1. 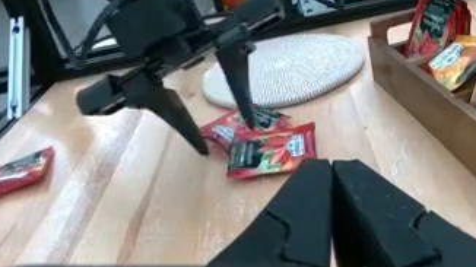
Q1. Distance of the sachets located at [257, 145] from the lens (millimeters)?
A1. 431

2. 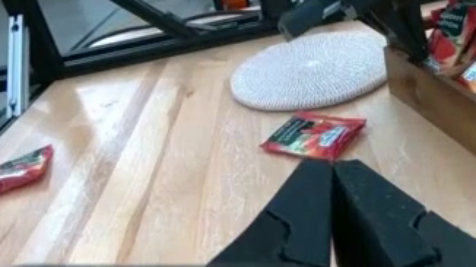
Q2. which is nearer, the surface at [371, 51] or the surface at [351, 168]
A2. surface at [351, 168]

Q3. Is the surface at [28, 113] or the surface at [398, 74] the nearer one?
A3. surface at [398, 74]

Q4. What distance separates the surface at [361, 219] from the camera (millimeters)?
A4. 77

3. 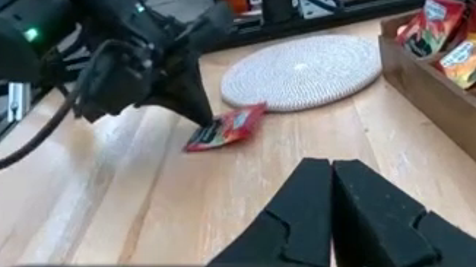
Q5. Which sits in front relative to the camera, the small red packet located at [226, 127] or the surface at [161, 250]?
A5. surface at [161, 250]

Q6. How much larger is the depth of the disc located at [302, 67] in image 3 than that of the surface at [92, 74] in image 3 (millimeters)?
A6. 164

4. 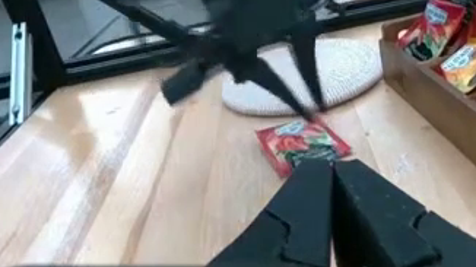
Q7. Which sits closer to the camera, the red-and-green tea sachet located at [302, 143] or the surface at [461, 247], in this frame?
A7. surface at [461, 247]

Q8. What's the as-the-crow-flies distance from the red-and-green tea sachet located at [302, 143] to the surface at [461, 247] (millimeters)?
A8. 358

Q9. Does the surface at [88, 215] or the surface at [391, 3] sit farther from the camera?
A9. surface at [391, 3]

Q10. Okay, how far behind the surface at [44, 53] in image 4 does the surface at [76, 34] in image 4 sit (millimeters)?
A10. 2850

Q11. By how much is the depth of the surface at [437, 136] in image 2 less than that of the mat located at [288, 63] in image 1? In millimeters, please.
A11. 200

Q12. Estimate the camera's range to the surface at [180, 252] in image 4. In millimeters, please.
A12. 348

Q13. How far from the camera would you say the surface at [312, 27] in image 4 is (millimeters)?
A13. 338

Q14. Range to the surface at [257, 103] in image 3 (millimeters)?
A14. 507

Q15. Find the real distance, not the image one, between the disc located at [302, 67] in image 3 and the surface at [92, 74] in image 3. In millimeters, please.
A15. 258

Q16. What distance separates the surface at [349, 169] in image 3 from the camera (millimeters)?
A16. 95

